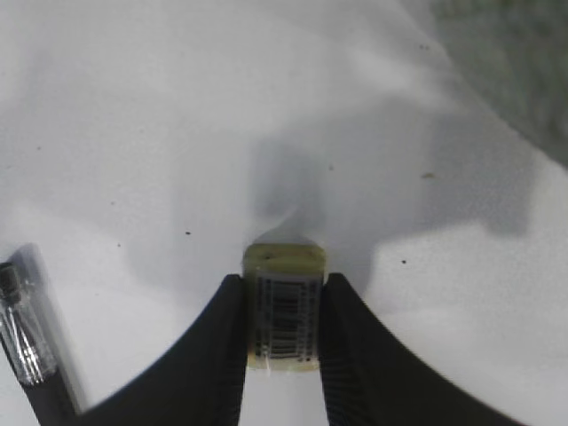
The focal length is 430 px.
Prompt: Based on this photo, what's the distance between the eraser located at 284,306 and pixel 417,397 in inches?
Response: 1.9 inches.

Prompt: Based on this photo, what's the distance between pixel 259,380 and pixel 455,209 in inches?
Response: 3.0 inches.

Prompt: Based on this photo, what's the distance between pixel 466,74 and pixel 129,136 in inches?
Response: 3.3 inches.

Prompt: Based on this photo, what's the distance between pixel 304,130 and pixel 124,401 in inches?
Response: 2.8 inches.

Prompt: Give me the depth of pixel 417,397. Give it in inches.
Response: 2.6 inches.

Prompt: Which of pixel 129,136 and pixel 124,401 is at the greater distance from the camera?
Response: Pixel 129,136.

